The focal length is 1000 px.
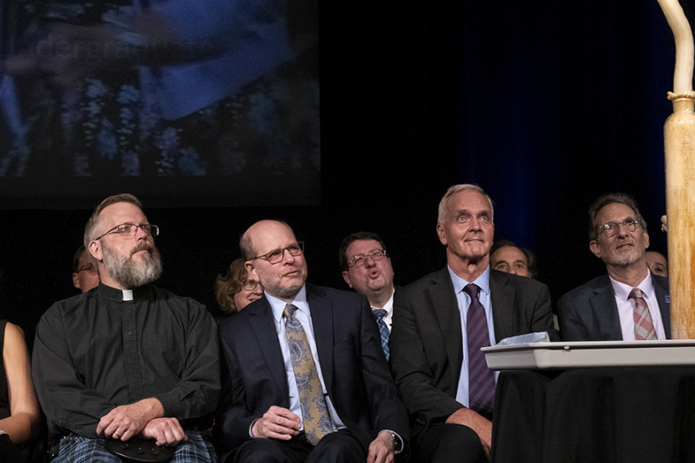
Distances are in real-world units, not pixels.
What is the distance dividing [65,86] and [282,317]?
2139 mm

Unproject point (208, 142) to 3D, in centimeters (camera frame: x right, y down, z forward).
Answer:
(-72, -47, 521)

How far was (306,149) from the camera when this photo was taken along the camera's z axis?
17.3ft

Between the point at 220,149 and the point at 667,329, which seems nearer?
the point at 667,329

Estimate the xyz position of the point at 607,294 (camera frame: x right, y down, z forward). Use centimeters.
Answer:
(103, 25, 393)

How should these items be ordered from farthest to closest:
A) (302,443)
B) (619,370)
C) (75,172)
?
(75,172) → (302,443) → (619,370)

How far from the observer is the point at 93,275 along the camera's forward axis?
442 cm

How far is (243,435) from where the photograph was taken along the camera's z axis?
3.40 meters

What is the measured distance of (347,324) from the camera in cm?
367

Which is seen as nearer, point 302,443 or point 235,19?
point 302,443

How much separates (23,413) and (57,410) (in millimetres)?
211

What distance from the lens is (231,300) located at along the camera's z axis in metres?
4.87

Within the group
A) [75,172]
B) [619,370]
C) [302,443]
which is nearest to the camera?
[619,370]

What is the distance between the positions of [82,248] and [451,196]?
190 centimetres

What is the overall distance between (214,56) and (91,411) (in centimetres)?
248

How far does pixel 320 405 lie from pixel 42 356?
3.22 feet

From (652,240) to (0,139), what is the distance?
3474mm

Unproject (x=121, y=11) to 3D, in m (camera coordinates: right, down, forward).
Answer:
(-1.17, -1.14, 5.17)

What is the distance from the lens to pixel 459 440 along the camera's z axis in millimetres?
3165

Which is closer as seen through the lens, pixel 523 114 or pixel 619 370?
pixel 619 370

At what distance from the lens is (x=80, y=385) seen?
136 inches

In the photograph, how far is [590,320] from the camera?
3.86m

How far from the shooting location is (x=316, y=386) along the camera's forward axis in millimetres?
3562
